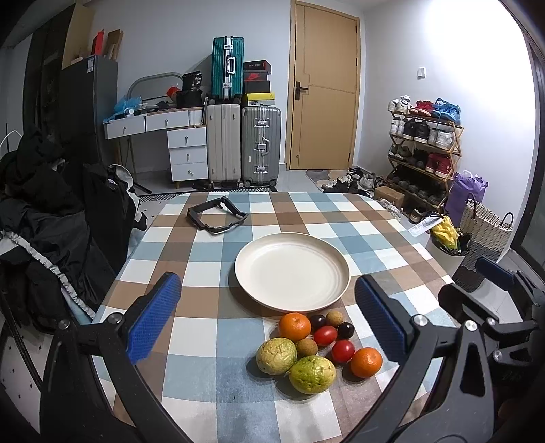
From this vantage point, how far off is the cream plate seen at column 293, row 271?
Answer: 365 millimetres.
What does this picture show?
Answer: Two black robot arms reach over a table with a checkered cloth, an empty plate and a group of round fruits or vegetables, with suitcases, a door and a shoe rack in the room behind.
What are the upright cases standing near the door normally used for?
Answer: They are suitcases, used for carrying clothes and belongings when travelling.
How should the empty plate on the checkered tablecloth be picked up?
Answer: Grip it gently by the rim and keep it level so that it doesn't slip or break.
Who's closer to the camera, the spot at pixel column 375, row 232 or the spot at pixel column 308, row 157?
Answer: The spot at pixel column 375, row 232.
